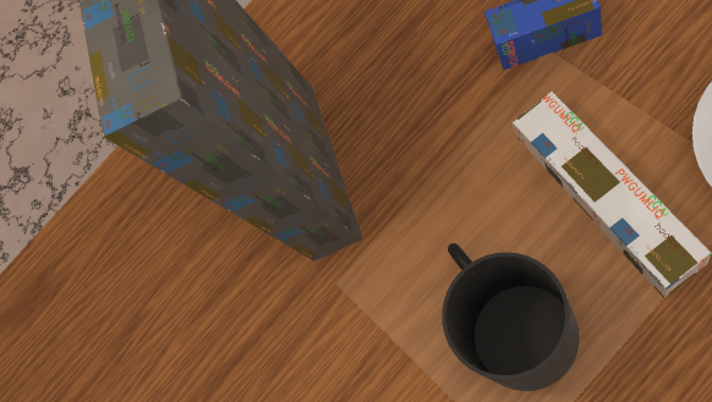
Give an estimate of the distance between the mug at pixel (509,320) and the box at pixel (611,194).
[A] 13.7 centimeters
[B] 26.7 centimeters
[A] 13.7 centimeters
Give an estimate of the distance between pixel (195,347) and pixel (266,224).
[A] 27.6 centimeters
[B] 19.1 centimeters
[B] 19.1 centimeters
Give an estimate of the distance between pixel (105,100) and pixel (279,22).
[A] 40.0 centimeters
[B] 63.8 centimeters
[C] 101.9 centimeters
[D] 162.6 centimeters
[A] 40.0 centimeters
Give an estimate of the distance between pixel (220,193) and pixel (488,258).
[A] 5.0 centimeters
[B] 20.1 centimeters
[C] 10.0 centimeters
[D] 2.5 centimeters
[B] 20.1 centimeters
